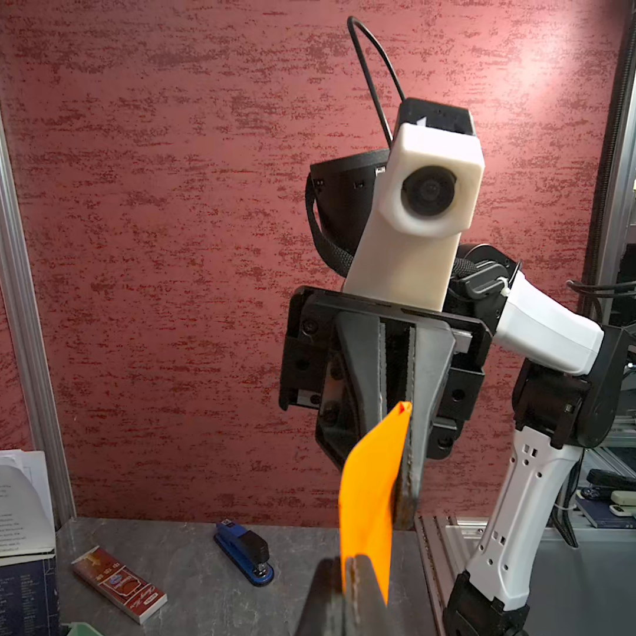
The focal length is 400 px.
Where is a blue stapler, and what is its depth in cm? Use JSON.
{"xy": [244, 546], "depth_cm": 69.8}
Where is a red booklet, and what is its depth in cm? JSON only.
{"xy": [98, 568], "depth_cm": 68.0}
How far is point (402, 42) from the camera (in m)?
0.62
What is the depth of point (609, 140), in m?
0.65
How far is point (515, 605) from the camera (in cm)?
46.2
